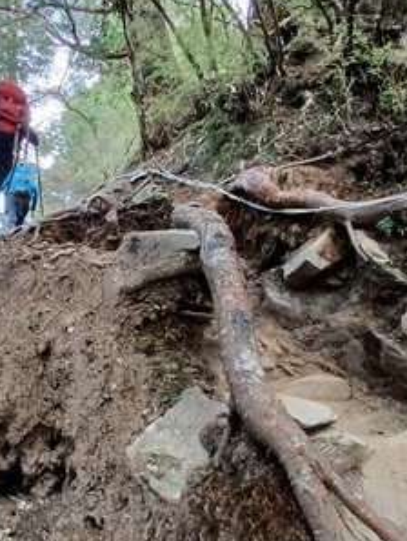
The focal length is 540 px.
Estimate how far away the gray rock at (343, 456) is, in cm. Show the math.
Edge pixels: (313, 445), (367, 445)
Actual size ≈ 22.4 cm
Size in the image = 367 - 313 = 54 px
Depth = focal length × actual size / size in the image = 540 × 22.4 / 54 = 224.0 cm
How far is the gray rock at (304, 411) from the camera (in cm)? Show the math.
Edge pixels: (281, 404), (336, 416)
Actual size ≈ 25.9 cm
Size in the image = √((336 - 281)² + (416 - 404)²) = 56 px
Depth = focal length × actual size / size in the image = 540 × 25.9 / 56 = 249.8 cm
